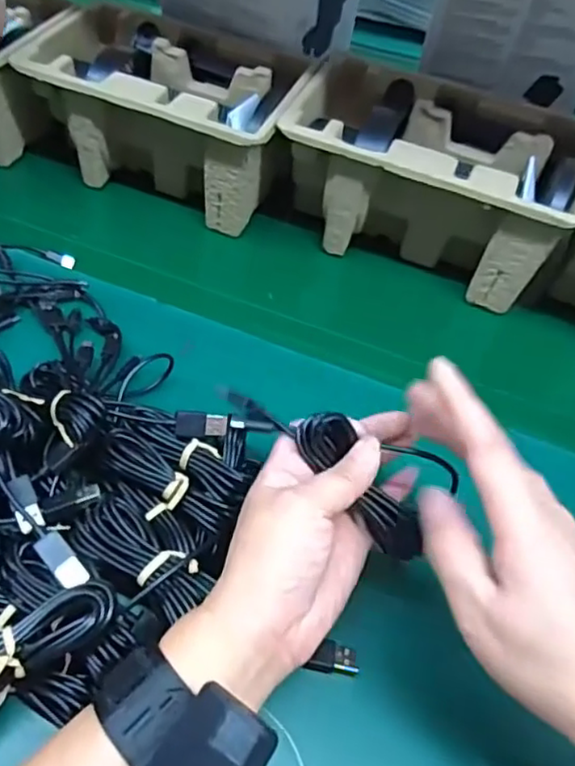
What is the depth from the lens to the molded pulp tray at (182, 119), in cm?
57.3
